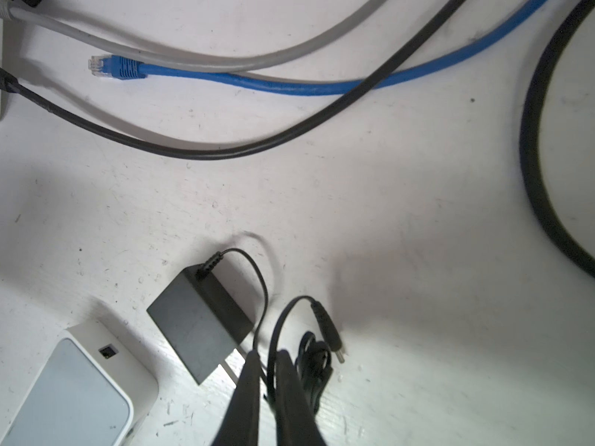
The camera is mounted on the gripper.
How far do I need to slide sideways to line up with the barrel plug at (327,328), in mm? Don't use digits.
Right by thirty-three millimetres.
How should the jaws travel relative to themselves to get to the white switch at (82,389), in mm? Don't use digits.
Left by one hundred eleven millimetres, down by sixty-seven millimetres and forward by thirty-two millimetres.
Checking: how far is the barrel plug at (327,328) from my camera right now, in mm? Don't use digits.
One hundred thirty-three millimetres.
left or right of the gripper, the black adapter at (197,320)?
Left.
